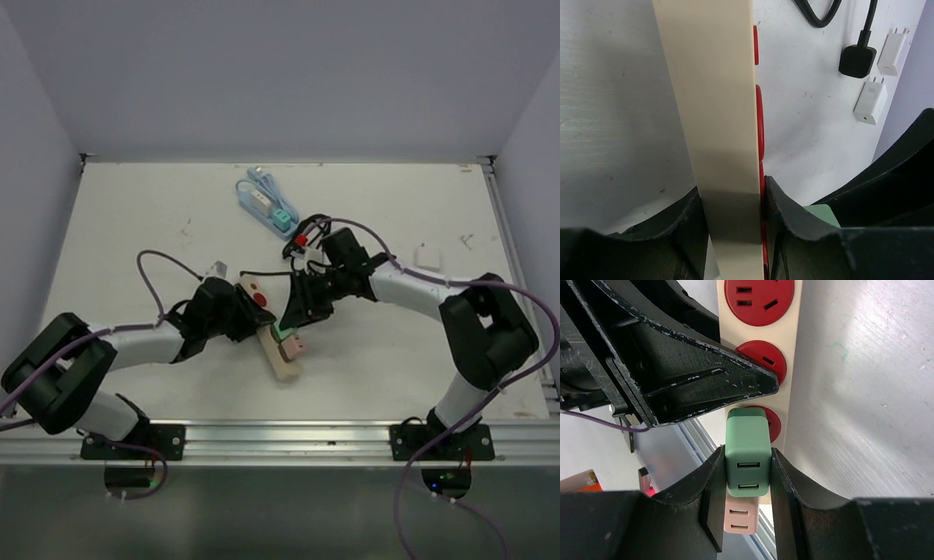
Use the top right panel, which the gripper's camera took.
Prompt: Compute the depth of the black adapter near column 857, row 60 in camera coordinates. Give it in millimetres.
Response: around 263 mm

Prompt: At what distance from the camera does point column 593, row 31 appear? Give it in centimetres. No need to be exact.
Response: around 9 cm

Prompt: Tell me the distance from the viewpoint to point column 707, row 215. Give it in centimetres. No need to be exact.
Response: around 11 cm

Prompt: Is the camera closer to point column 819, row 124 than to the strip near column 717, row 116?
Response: no

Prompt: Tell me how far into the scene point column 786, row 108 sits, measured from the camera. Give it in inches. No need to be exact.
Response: around 9 in

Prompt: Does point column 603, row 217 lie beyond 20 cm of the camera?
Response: no

